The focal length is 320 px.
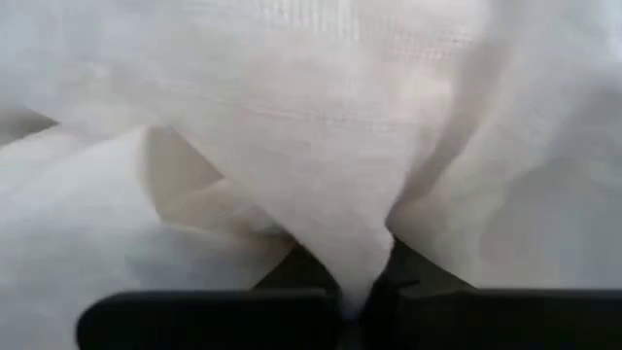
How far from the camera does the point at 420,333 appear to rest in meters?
0.051

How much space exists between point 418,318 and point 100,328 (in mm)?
45

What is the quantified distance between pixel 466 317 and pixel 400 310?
0.067 feet

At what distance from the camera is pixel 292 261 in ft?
0.231

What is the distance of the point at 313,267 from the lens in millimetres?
67

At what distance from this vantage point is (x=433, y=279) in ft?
0.204

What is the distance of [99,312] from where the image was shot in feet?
0.109

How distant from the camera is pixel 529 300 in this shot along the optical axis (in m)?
0.035

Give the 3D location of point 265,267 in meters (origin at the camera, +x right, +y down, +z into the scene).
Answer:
(-0.014, 0.028, 0.096)

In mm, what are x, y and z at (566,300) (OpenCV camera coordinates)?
(28, 14, 34)

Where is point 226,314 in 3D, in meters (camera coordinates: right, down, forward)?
(-0.009, 0.015, 0.034)

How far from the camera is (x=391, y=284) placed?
6.3 cm

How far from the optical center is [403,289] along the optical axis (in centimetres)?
5.9

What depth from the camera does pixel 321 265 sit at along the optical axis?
6.8 cm
